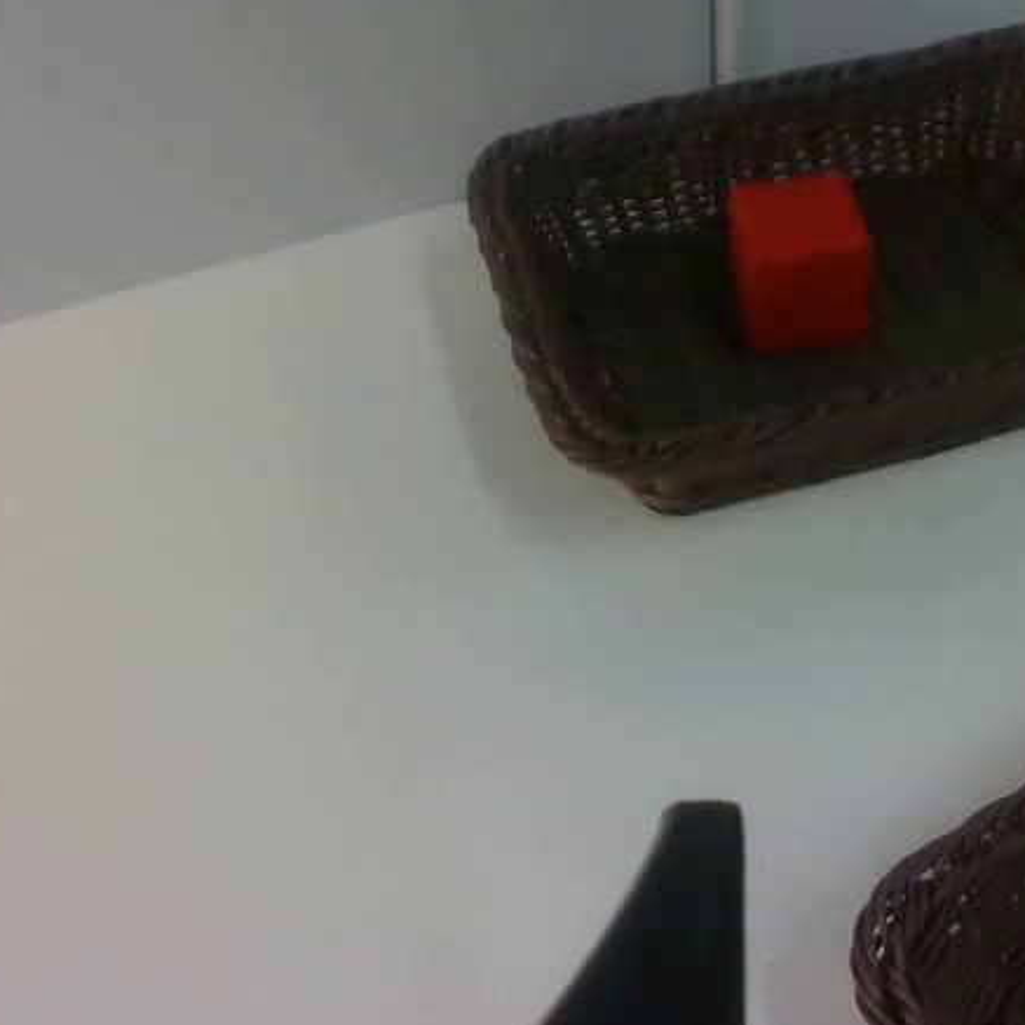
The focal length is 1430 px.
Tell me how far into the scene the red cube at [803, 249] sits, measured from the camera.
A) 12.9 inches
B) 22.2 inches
B
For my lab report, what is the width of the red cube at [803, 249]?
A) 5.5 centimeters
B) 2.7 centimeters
A
